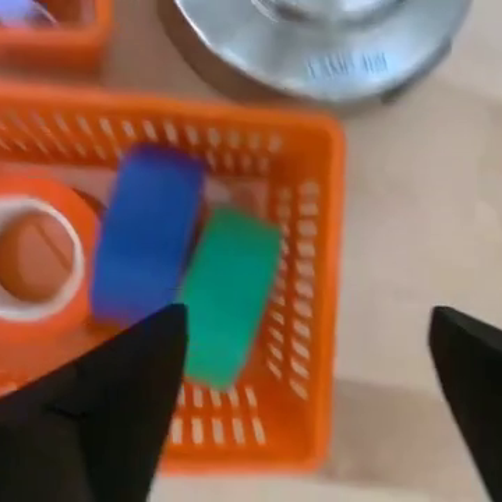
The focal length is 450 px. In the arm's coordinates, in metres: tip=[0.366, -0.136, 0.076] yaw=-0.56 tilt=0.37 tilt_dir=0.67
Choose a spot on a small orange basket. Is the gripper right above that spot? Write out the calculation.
Small orange basket: pixel (307, 239)
Going straight down, the gripper lands at: (272, 294)
Offset right in the image ≈ 0.009 m
Offset up in the image ≈ 0.022 m
Image right, in the arm's axes = (cos(yaw), sin(yaw)) = (cos(-0.56), sin(-0.56)) = (0.847, -0.531)
Image up, in the arm's axes = (-sin(yaw), cos(yaw)) = (0.531, 0.847)
Move = offset right × image right + offset up × image up = 0.009 × (0.847, -0.531) + 0.022 × (0.531, 0.847) = (0.019, 0.014) m
Target = tip + move = (0.366, -0.136) + (0.019, 0.014) = (0.385, -0.122) m
Distance to move = √(0.019² + 0.014²) = 0.024 m
Lined up (within 0.02 m)? 0.024 ≥ 0.02, so no
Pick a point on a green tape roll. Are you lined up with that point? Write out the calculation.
Green tape roll: pixel (232, 292)
Going straight down, the gripper lands at: (272, 294)
Offset right in the image ≈ -0.018 m
Offset up in the image ≈ 0.006 m
Image right, in the arm's axes = (cos(yaw), sin(yaw)) = (cos(-0.56), sin(-0.56)) = (0.847, -0.531)
Image up, in the arm's axes = (-sin(yaw), cos(yaw)) = (0.531, 0.847)
Move = offset right × image right + offset up × image up = -0.018 × (0.847, -0.531) + 0.006 × (0.531, 0.847) = (-0.012, 0.015) m
Target = tip + move = (0.366, -0.136) + (-0.012, 0.015) = (0.354, -0.121) m
Distance to move = √((-0.012)² + 0.015²) = 0.019 m
Lined up (within 0.02 m)? 0.019 < 0.02, so yes
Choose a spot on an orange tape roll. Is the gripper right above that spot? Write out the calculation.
Orange tape roll: pixel (16, 258)
Going straight down, the gripper lands at: (272, 294)
Offset right in the image ≈ -0.103 m
Offset up in the image ≈ 0.015 m
Image right, in the arm's axes = (cos(yaw), sin(yaw)) = (cos(-0.56), sin(-0.56)) = (0.847, -0.531)
Image up, in the arm's axes = (-sin(yaw), cos(yaw)) = (0.531, 0.847)
Move = offset right × image right + offset up × image up = -0.103 × (0.847, -0.531) + 0.015 × (0.531, 0.847) = (-0.079, 0.067) m
Target = tip + move = (0.366, -0.136) + (-0.079, 0.067) = (0.287, -0.069) m
Distance to move = √((-0.079)² + 0.067²) = 0.104 m
Lined up (within 0.02 m)? 0.104 ≥ 0.02, so no
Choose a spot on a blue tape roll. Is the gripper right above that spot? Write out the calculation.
Blue tape roll: pixel (147, 229)
Going straight down, the gripper lands at: (272, 294)
Offset right in the image ≈ -0.043 m
Offset up in the image ≈ 0.025 m
Image right, in the arm's axes = (cos(yaw), sin(yaw)) = (cos(-0.56), sin(-0.56)) = (0.847, -0.531)
Image up, in the arm's axes = (-sin(yaw), cos(yaw)) = (0.531, 0.847)
Move = offset right × image right + offset up × image up = -0.043 × (0.847, -0.531) + 0.025 × (0.531, 0.847) = (-0.023, 0.044) m
Target = tip + move = (0.366, -0.136) + (-0.023, 0.044) = (0.343, -0.092) m
Distance to move = √((-0.023)² + 0.044²) = 0.050 m
Lined up (within 0.02 m)? 0.050 ≥ 0.02, so no
